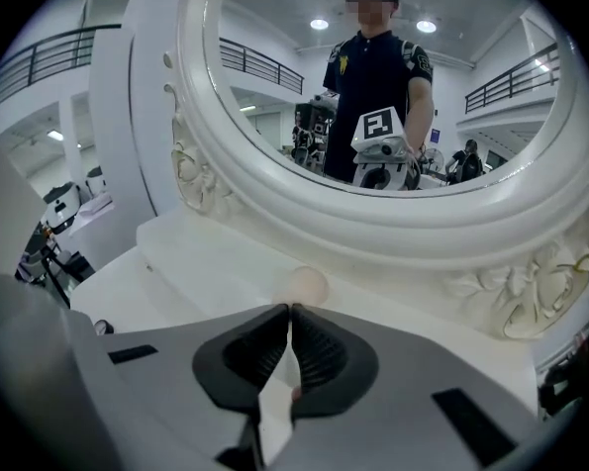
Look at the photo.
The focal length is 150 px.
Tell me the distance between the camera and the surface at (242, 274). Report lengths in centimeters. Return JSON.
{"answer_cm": 17.0}

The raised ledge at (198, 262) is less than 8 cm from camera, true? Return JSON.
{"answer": false}

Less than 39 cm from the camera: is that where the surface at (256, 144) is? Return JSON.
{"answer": true}

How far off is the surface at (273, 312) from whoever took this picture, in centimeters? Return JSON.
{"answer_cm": 9.5}

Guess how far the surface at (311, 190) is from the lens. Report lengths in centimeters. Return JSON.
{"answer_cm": 12.9}

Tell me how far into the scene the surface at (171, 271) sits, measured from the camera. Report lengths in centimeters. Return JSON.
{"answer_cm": 16.0}

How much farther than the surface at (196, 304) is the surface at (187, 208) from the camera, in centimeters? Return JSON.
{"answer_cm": 15.7}

